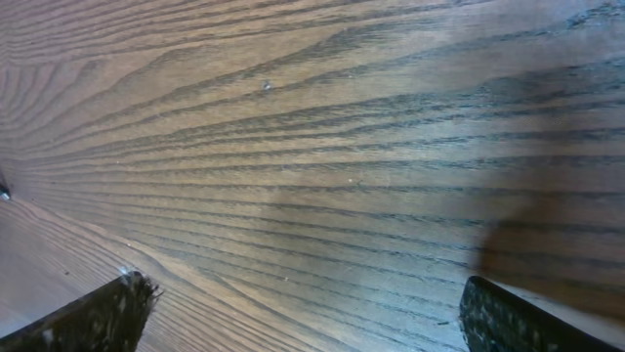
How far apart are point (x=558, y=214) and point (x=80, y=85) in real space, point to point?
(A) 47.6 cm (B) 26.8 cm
B
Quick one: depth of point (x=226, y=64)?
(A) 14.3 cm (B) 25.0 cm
A
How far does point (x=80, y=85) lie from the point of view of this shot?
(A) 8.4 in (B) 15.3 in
A
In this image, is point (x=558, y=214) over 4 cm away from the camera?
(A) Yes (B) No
A
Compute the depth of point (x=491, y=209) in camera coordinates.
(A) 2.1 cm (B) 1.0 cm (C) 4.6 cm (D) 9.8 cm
D
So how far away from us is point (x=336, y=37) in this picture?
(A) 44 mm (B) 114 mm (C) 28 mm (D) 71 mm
B
